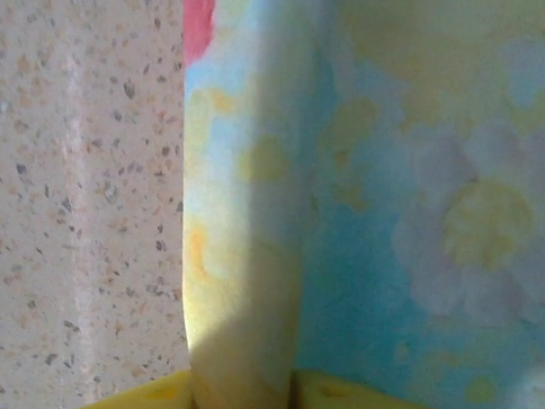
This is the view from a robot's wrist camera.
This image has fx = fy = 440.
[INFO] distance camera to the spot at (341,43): 5in
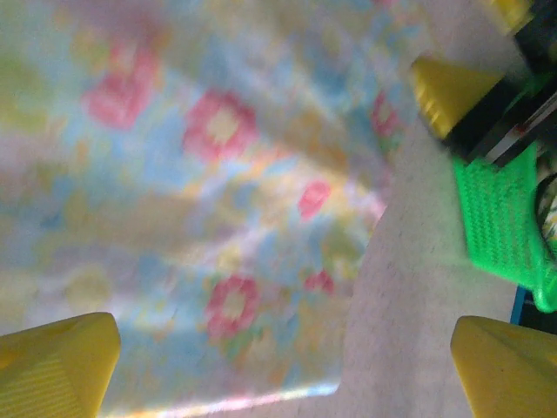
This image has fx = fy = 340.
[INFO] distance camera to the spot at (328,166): 11in
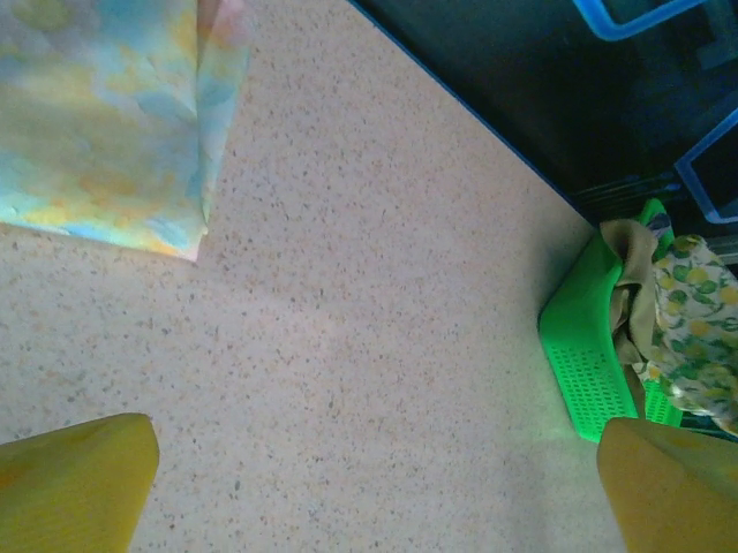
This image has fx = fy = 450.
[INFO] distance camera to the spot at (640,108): 20in
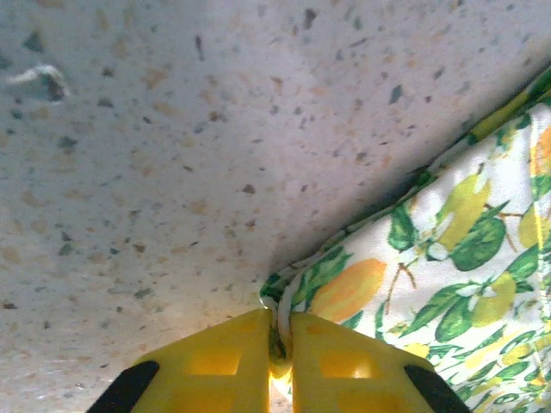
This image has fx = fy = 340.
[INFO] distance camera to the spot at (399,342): 5in
